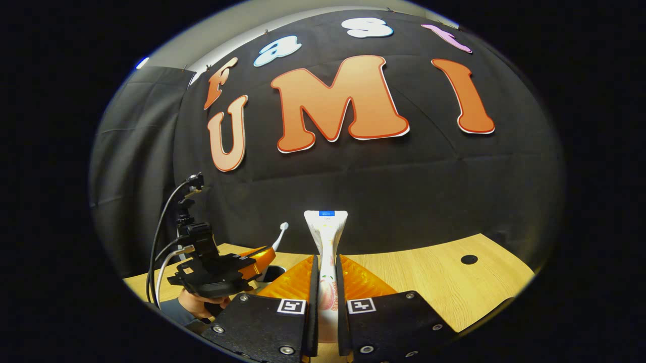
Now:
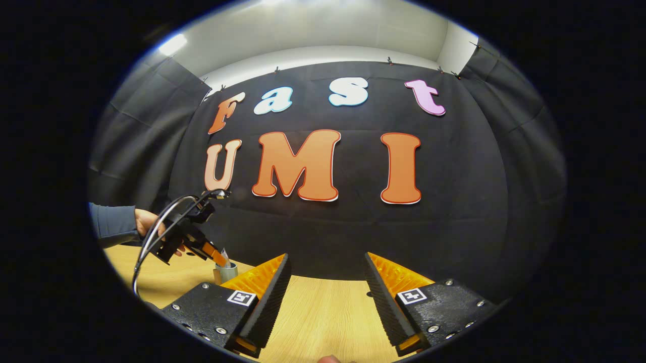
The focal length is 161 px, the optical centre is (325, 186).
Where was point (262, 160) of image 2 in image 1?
[282, 106]
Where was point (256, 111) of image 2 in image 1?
[257, 63]
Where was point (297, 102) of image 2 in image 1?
[308, 42]
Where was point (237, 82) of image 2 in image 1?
[224, 55]
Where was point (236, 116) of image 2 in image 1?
[232, 78]
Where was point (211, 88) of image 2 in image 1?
[195, 72]
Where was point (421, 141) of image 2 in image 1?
[470, 70]
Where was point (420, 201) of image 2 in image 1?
[494, 131]
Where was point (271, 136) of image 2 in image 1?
[287, 76]
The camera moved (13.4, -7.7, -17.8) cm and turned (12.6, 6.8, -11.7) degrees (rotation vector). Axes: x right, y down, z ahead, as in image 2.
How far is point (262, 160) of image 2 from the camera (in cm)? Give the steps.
In image 1: (282, 106)
Lens distortion: too large to triangulate
Depth ≈ 63.0 cm
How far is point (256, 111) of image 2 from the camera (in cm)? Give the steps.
In image 1: (257, 63)
Lens distortion: too large to triangulate
Depth ≈ 70.4 cm
